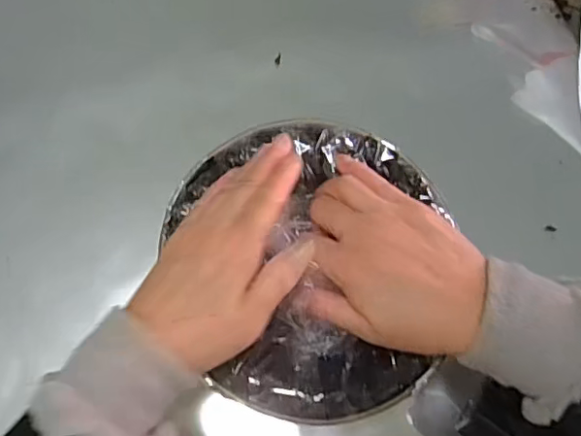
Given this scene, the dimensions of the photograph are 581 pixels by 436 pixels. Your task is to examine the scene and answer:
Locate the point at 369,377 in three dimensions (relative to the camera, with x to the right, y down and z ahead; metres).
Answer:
(0.041, 0.085, 0.321)

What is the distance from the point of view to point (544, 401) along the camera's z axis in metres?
0.287

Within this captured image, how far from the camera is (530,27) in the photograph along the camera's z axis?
51.0cm

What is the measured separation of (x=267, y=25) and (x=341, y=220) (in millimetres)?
254

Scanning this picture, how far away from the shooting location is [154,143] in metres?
0.458

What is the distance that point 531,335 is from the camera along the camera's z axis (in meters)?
0.281

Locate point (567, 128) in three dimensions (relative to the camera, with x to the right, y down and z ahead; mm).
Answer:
(225, -77, 466)

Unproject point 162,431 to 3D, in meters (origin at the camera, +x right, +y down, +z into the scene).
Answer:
(-0.064, 0.101, 0.273)

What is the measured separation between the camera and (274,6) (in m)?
0.496

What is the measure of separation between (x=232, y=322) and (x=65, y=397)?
83 mm

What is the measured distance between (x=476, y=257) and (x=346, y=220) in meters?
0.072

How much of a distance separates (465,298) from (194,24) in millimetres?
350

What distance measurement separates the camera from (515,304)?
286 mm

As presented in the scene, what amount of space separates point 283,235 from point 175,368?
8.5 cm

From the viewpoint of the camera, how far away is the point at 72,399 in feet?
0.824

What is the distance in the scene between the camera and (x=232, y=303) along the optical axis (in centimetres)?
26.9

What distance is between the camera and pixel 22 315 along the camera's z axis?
406 mm
